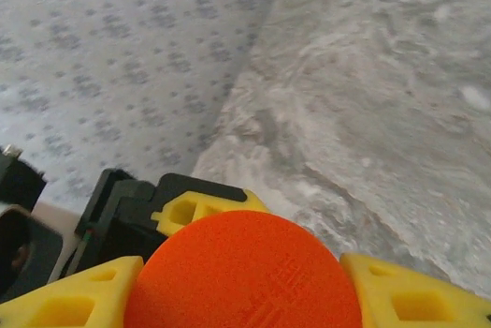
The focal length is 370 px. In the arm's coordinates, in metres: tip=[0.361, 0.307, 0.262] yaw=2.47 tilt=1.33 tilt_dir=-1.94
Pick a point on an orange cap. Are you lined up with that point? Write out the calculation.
Orange cap: at (242, 287)
Going straight down, the gripper lands: below the picture
Offset right in the picture ~ 0.015 m
Offset up in the picture ~ -0.010 m (measured parallel to the ground, though from here the point appears above the landing spot)
Picture right, in the arm's axes = (cos(yaw), sin(yaw)) = (cos(2.47), sin(2.47)) = (-0.783, 0.622)
Picture up, in the arm's axes = (-sin(yaw), cos(yaw)) = (-0.622, -0.783)
Move = offset right * picture right + offset up * picture up = 0.015 * (-0.783, 0.622) + (-0.010) * (-0.622, -0.783) = (-0.006, 0.017) m
Goal = tip + move = (0.361, 0.307) + (-0.006, 0.017) = (0.355, 0.324) m
Distance to move = sqrt((-0.006)**2 + 0.017**2) = 0.018 m
Lined up (within 0.02 m)? 0.018 < 0.02, so yes
